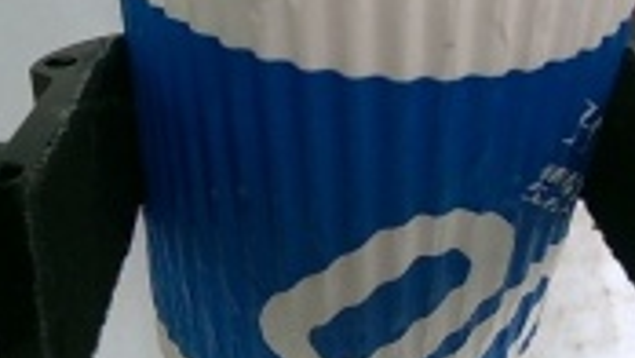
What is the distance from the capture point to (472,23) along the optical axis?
0.227 ft

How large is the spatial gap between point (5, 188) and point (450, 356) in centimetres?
5.4

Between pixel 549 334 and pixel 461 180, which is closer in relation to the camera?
pixel 461 180

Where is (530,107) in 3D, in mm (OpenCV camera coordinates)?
(21, -7, 78)

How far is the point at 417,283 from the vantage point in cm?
8.5

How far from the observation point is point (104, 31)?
0.191m

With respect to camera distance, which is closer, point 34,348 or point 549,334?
point 34,348

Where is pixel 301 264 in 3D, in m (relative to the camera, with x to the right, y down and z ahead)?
(-0.002, 0.009, 0.085)

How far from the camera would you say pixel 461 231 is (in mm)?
84

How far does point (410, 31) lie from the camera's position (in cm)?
6.9

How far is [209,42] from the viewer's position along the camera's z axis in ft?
0.245

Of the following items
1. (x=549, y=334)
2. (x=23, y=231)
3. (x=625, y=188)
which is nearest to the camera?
(x=23, y=231)

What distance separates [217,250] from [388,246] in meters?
0.020

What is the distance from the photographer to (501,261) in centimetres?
8.9

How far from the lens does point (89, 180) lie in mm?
81

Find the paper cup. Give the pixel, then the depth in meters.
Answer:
[377, 126], 0.075 meters
